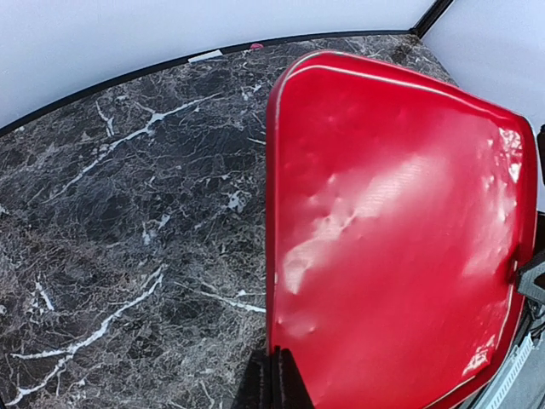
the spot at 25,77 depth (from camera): 28.0 cm
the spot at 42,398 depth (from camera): 21.8 cm
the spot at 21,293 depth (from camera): 25.3 cm
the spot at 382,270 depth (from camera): 12.9 cm
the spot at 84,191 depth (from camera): 31.5 cm
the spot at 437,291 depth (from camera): 14.1 cm
